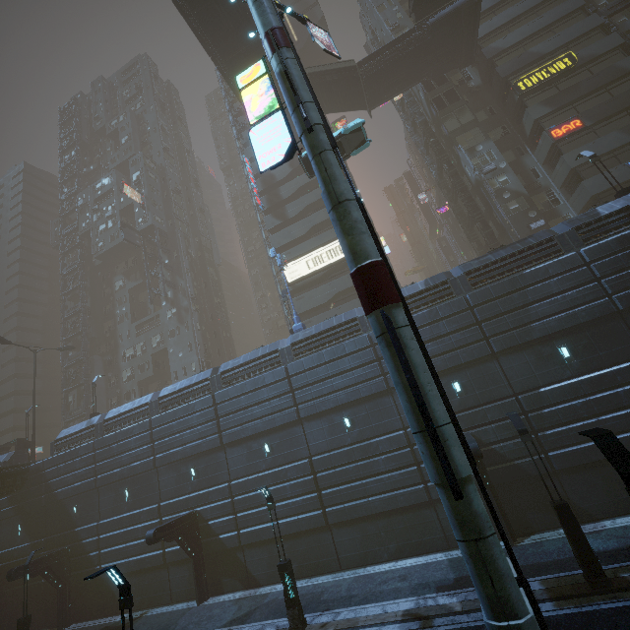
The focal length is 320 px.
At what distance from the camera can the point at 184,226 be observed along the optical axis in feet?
171

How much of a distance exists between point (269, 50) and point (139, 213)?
46.5 m

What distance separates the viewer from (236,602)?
17.6 m

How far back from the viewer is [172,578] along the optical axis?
68.0 ft

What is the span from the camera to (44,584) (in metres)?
24.0

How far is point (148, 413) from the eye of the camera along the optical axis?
25.2 meters

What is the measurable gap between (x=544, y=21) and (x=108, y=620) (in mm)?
61576

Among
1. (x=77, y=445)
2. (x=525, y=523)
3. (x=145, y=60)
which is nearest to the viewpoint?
(x=525, y=523)

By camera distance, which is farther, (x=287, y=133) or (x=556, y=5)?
(x=556, y=5)

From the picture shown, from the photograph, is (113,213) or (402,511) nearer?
(402,511)

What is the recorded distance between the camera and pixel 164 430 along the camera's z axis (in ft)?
76.9

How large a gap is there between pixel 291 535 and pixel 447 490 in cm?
1690

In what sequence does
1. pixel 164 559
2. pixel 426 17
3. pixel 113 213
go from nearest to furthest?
pixel 164 559, pixel 426 17, pixel 113 213

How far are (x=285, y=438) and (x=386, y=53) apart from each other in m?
36.3

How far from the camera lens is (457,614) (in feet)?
36.7

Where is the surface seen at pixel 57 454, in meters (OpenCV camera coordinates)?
(-22.34, 12.09, 27.34)

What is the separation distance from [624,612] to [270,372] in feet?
58.6

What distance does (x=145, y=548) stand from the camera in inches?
855

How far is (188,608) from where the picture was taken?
18828mm

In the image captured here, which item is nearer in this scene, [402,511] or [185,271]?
[402,511]

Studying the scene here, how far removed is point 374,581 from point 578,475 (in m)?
10.9

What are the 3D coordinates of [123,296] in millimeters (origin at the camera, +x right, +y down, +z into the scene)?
(-30068, -2860, 49469)

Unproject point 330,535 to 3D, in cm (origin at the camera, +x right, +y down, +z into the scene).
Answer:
(87, 1261, 1797)
